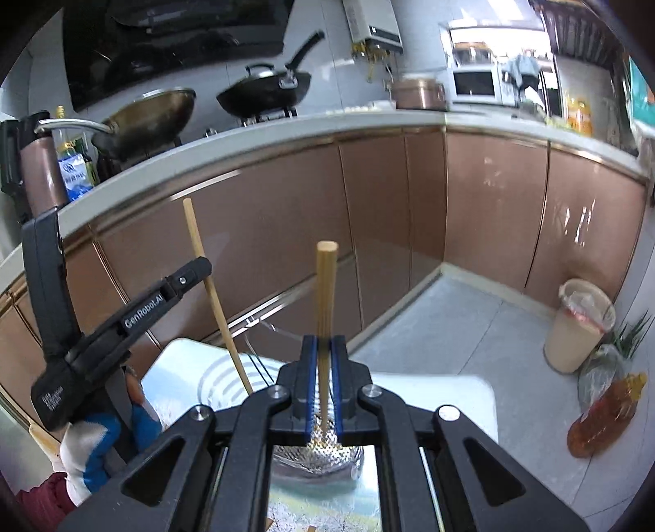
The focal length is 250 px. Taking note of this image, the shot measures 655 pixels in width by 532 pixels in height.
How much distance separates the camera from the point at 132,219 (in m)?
0.33

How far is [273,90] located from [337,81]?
69.9 centimetres

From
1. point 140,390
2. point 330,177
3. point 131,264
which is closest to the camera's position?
point 140,390

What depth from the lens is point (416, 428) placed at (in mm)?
64

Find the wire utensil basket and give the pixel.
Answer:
(319, 454)

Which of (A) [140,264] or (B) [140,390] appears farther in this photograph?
(A) [140,264]

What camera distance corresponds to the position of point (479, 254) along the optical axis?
962 millimetres

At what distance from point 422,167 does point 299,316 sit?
2.160 feet

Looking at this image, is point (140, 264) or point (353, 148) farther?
point (353, 148)

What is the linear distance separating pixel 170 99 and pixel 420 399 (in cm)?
76.0

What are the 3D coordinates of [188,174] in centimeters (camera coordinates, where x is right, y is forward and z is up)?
(-23.7, 36.8, 17.7)

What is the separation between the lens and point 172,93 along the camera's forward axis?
0.39m

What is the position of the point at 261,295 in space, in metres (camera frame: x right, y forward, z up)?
(-0.144, 0.563, -0.045)

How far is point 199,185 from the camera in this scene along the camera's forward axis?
0.39 m

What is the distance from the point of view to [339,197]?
60.5 cm

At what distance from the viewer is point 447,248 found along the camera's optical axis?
1100 millimetres

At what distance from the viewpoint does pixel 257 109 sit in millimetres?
627

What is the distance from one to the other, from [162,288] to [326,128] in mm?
517
